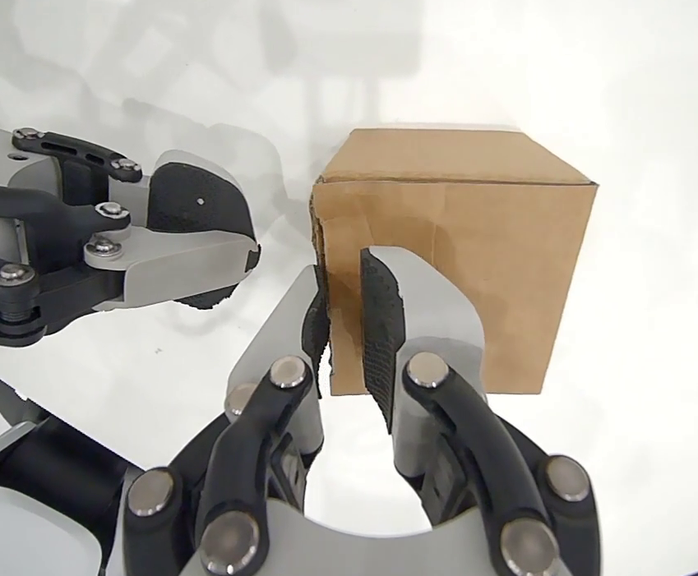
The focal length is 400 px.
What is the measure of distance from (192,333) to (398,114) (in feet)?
0.60

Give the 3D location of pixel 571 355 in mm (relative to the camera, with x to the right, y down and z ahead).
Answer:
(133, 43, 229)

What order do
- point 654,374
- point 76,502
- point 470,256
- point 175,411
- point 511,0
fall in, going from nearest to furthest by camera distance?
point 470,256 → point 511,0 → point 654,374 → point 175,411 → point 76,502

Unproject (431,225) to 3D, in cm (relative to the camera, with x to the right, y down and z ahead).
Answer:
(2.2, -1.8, 11.3)

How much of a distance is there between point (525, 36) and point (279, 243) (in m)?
0.15

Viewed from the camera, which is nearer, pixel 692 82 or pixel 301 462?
pixel 301 462

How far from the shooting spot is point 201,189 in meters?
0.14

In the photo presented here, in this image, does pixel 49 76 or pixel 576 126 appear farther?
pixel 49 76

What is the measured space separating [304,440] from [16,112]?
22.8 cm

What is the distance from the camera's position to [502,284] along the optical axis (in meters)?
0.12

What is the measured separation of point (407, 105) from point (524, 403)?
0.20m

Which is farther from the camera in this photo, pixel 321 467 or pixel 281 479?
pixel 321 467

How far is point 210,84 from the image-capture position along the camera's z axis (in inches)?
7.12

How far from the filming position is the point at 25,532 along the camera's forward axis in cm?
35.5

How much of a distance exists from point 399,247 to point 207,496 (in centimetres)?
7.4

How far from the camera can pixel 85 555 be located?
0.39 m

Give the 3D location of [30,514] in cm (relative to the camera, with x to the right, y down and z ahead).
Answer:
(-29.6, 21.0, 37.0)

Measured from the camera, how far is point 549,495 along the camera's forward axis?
6.5 centimetres

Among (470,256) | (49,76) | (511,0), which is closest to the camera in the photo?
(470,256)

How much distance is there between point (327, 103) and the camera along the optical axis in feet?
0.58

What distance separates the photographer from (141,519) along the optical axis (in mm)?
69

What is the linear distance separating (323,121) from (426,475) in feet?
0.51

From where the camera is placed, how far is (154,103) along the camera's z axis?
18.8 centimetres
